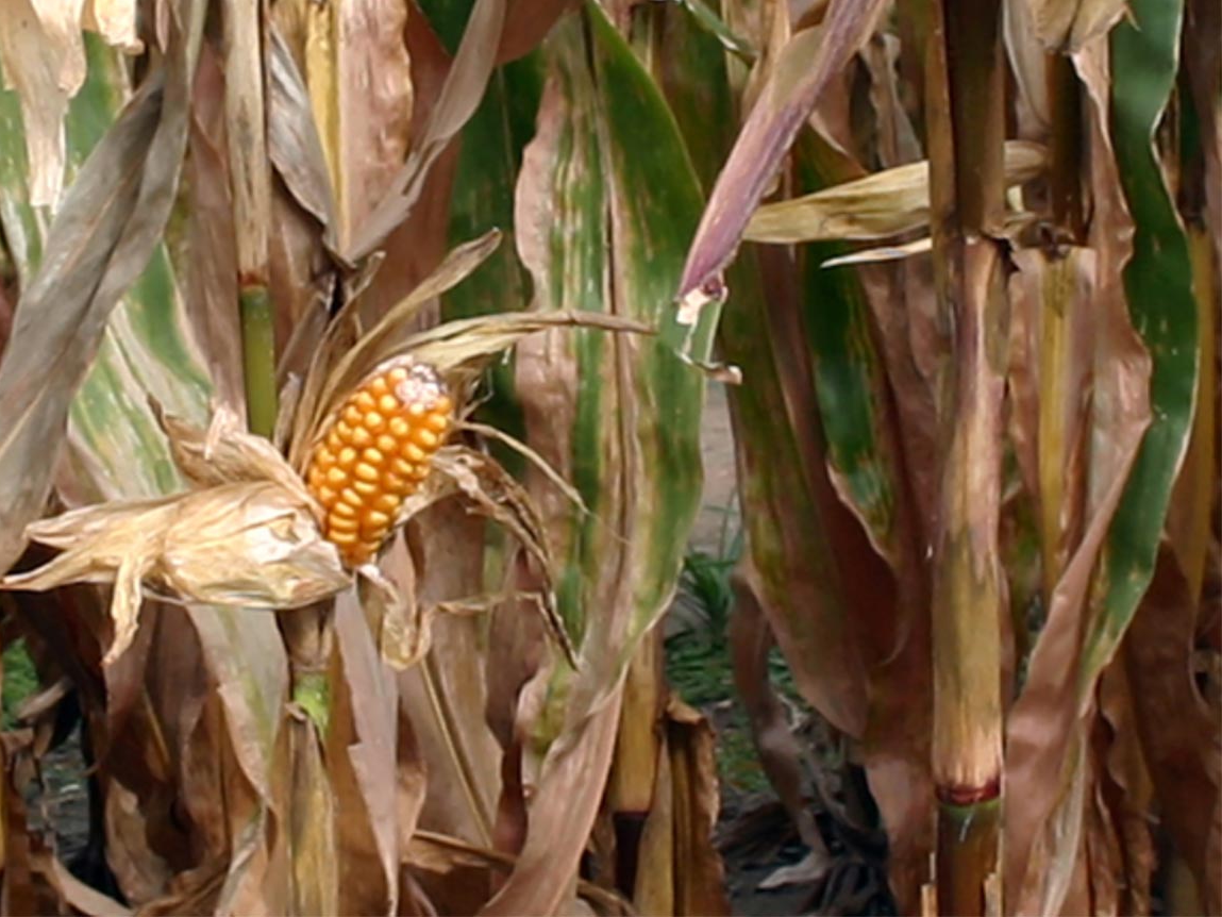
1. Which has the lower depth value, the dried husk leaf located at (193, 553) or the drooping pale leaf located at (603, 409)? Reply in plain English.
the dried husk leaf
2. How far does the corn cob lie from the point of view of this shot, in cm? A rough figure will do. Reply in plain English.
Close to 135 centimetres.
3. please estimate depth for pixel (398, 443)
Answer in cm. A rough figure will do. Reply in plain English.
134 centimetres from the camera.
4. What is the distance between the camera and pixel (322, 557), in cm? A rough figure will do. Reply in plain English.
Maybe 135 centimetres.
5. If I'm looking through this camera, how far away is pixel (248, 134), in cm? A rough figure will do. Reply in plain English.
137 centimetres.
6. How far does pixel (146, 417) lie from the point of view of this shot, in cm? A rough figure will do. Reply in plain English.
Maybe 158 centimetres.
